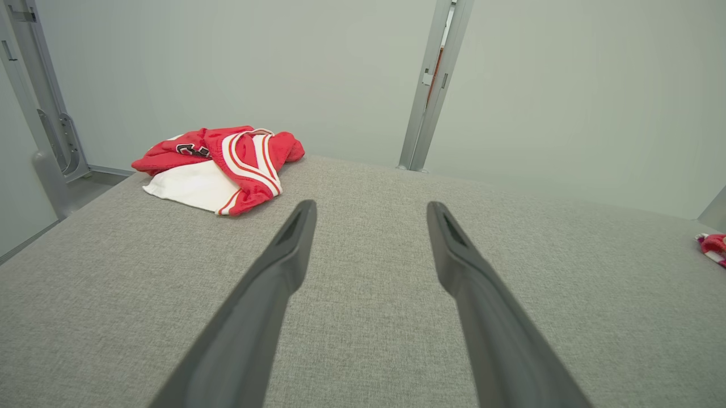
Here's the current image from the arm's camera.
nearer of the point at (410, 132) and the point at (315, 186) - the point at (315, 186)
nearest pick (the point at (121, 118), the point at (590, 77)) - the point at (590, 77)
the point at (260, 127) camera depth - 757 millimetres
camera range to the point at (315, 140) - 766 millimetres
the point at (105, 39) observed depth - 658 millimetres
